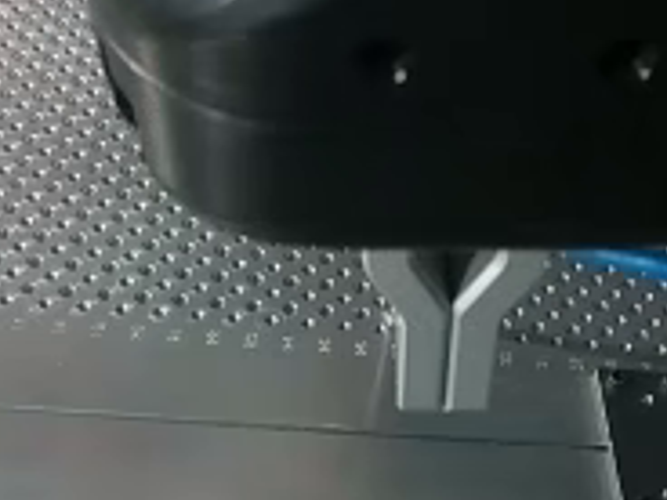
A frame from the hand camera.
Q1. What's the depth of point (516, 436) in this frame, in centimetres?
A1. approximately 56.1 cm

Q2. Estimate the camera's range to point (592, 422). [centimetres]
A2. approximately 57.3 cm

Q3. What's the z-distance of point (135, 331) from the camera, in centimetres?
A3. approximately 58.4 cm

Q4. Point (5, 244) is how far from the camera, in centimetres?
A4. approximately 61.6 cm

